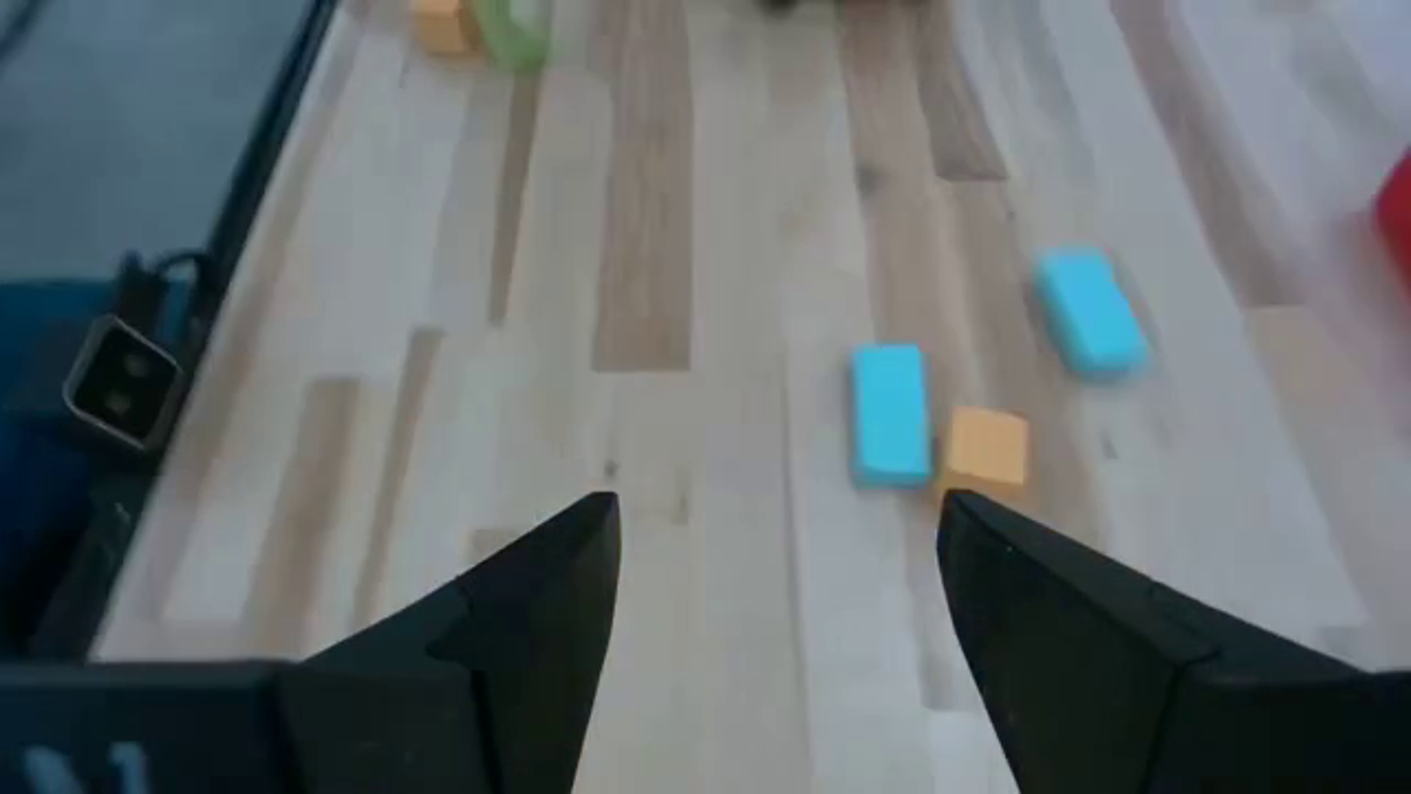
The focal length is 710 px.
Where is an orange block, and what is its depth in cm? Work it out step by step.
Location: (986, 442)
Endpoints: (945, 451), (1029, 459)
Size in the image = √((1029 − 945)² + (459 − 451)²) = 84 px
Real size ≈ 3.2 cm
Distance = focal length × real size / size in the image = 710 × 3.2 / 84 = 27.0 cm
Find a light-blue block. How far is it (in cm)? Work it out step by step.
Location: (889, 409)
Endpoints: (854, 415), (927, 415)
Size in the image = 927 − 854 = 73 px
Real size ≈ 3.0 cm
Distance = focal length × real size / size in the image = 710 × 3.0 / 73 = 29.2 cm
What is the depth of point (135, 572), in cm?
28.6
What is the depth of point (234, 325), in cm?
34.2
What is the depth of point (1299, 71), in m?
0.414
